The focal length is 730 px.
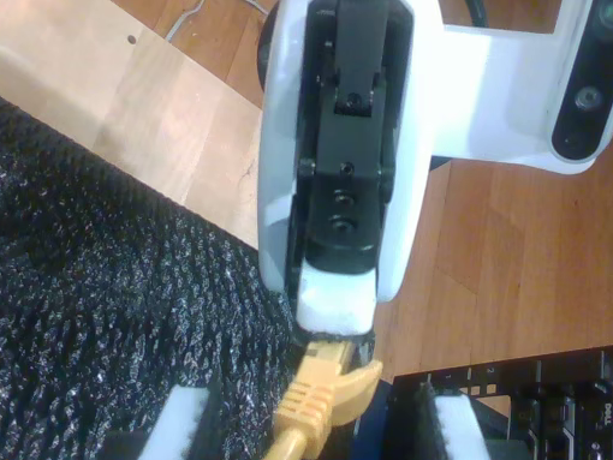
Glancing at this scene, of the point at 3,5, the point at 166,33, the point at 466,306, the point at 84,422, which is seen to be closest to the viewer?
the point at 84,422

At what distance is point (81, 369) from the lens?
17.29 inches

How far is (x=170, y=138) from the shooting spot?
0.641 meters

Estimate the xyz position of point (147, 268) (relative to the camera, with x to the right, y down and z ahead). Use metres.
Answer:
(-0.103, 0.025, 0.479)

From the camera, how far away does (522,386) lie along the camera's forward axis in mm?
565

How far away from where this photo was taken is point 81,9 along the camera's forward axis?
61.3 cm

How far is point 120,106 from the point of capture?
61.6 centimetres

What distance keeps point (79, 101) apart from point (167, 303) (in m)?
0.205

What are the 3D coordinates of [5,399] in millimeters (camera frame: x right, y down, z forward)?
(-166, 93, 409)

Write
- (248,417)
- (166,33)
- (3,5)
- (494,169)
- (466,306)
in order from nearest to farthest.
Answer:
(248,417) → (3,5) → (166,33) → (466,306) → (494,169)

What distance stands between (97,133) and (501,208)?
1941mm

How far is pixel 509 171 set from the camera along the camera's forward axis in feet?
8.016

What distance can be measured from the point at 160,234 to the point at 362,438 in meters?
0.277

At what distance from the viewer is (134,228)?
1.573 ft

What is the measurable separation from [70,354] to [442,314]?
1.704 meters

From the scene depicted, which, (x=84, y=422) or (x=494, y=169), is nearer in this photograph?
(x=84, y=422)

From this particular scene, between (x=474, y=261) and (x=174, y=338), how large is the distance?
1.823m

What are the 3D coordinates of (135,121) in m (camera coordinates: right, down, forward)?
(-0.144, -0.091, 0.622)

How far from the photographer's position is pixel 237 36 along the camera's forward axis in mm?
1898

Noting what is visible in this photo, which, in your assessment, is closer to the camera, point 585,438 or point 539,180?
point 585,438

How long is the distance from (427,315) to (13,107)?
1.666 meters

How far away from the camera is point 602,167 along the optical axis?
2.899 metres

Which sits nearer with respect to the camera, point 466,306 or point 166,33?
point 166,33
